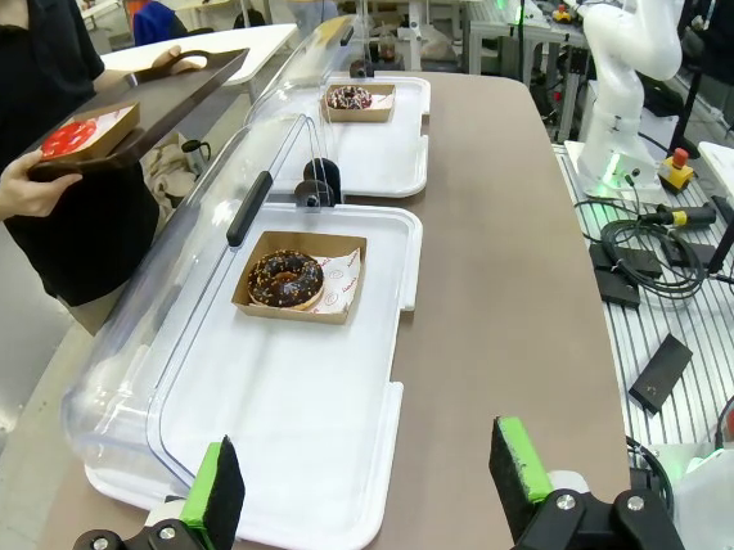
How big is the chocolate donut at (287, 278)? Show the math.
Real size ≈ 9.1 cm
Edge pixels: (248, 280), (323, 280)
Size in the image = 323 − 248 = 75 px
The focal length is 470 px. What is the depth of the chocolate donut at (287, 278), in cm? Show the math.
Depth = focal length × real size / size in the image = 470 × 9.1 / 75 = 57.0 cm
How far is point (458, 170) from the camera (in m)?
0.732
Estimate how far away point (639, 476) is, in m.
0.472
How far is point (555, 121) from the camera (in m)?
2.318
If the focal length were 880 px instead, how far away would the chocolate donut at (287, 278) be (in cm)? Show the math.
Depth = focal length × real size / size in the image = 880 × 9.1 / 75 = 106.8 cm
